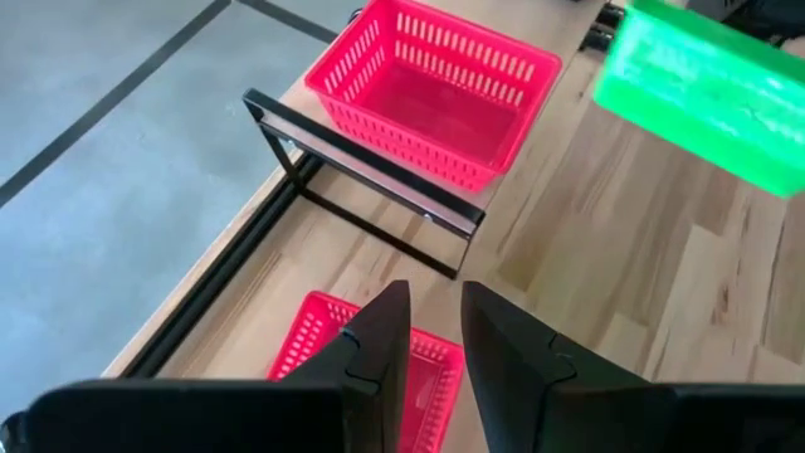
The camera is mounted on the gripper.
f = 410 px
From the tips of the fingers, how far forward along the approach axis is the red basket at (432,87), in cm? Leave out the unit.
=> 27.9
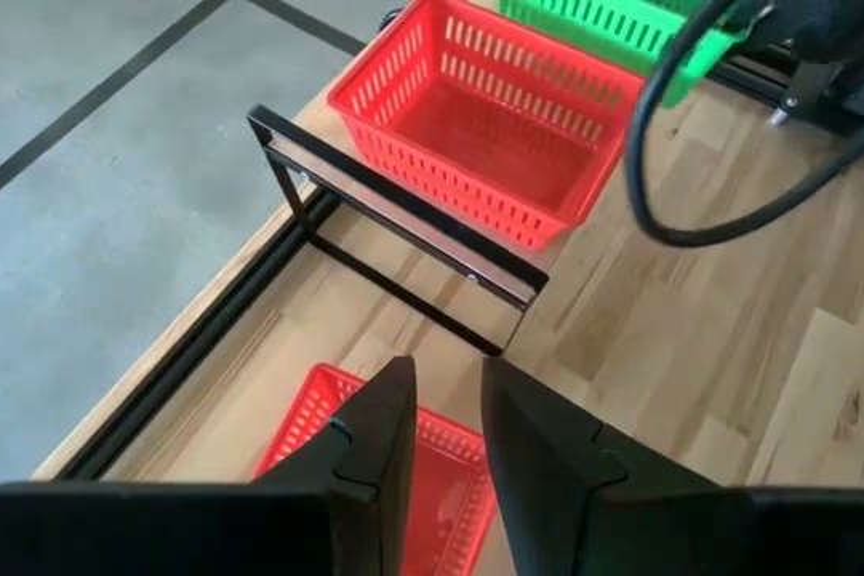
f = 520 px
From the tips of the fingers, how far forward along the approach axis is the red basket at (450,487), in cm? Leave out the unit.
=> 21.8
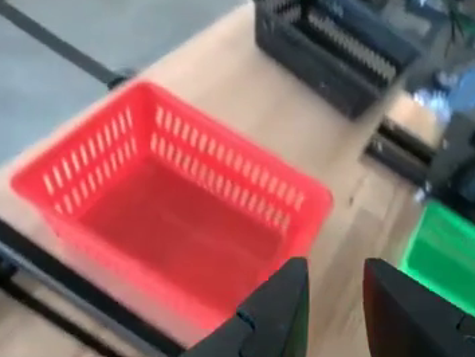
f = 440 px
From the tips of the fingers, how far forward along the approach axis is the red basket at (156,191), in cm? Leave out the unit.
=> 20.1
